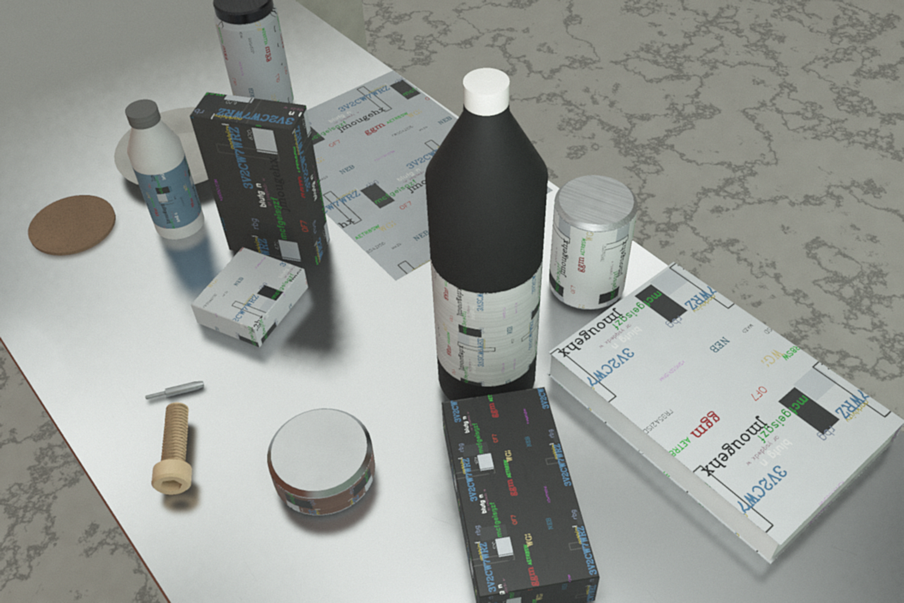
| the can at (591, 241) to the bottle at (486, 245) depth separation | 158 mm. |
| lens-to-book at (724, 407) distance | 754 mm. |
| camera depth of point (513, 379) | 768 mm. |
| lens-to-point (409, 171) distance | 1016 mm. |
